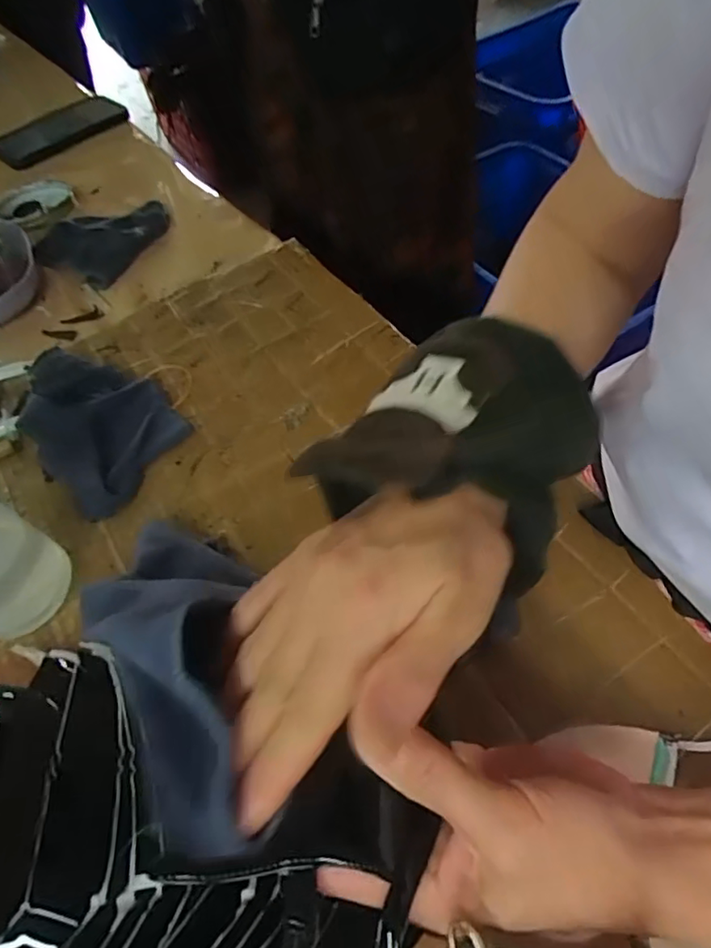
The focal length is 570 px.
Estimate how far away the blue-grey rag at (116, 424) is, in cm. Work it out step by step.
Edges: (31, 367), (143, 481)
Actual span ≈ 11.4 cm
Span in the image = √((143 - 31)² + (481 - 367)²) = 160 px
Depth = focal length · actual span / span in the image = 570 · 11.4 / 160 = 40.6 cm
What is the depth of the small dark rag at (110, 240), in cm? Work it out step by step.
Edges: (34, 256), (170, 217)
Actual span ≈ 13.8 cm
Span in the image = √((170 - 34)² + (256 - 217)²) = 141 px
Depth = focal length · actual span / span in the image = 570 · 13.8 / 141 = 55.8 cm
